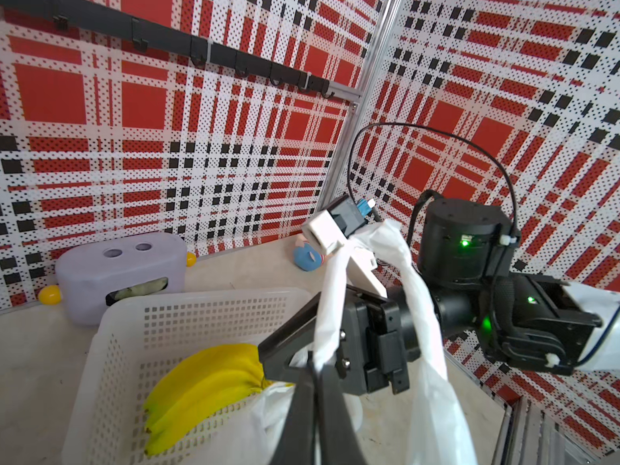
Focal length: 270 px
### Looking at this photo, what's the depth of the surface at (x=603, y=189) in metres? Number only.
0.504

### How far is the banana at (x=202, y=385) from where the picture was taken in metres? Number only.
0.391

### From this vantage point, how far off is the surface at (x=428, y=238) in metres? Number only.
0.242

### The surface at (x=495, y=25) is how far from the camera in metres? Number only.
0.572

### Find the distance between the surface at (x=93, y=307) and the camera. (in metres) Number only.
0.467

### From where this photo was taken, how far away is the surface at (x=191, y=315) in metres? Number only.
0.484

### Which has the larger distance to the camera, the surface at (x=411, y=453) or the surface at (x=534, y=121)?
surface at (x=534, y=121)

